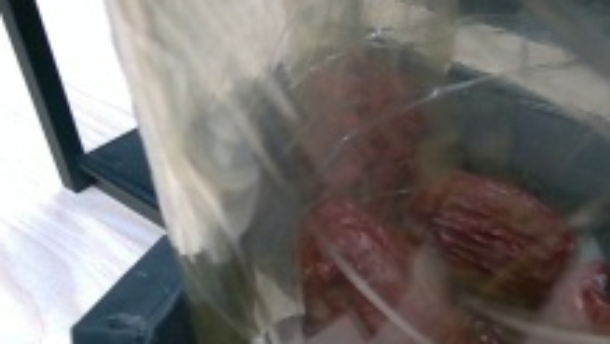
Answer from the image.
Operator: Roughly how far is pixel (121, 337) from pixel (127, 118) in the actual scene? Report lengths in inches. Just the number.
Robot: 11.0
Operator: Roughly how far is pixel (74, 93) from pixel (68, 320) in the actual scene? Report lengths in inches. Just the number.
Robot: 6.6
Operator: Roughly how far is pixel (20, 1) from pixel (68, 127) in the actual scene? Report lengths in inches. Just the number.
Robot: 2.1
